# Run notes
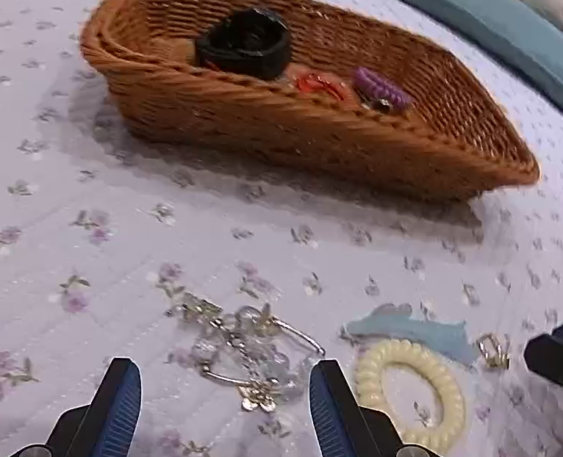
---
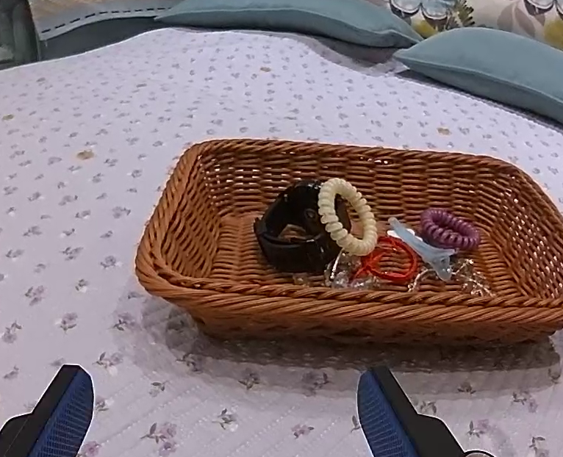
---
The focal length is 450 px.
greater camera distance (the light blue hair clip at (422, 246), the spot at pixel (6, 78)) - The spot at pixel (6, 78).
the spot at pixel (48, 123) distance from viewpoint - 54cm.
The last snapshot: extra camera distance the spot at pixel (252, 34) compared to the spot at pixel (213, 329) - 68cm.
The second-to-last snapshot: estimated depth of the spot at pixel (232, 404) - 15cm.
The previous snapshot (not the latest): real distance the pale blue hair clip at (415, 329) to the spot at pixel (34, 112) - 23cm.
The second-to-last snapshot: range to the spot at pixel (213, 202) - 22cm.
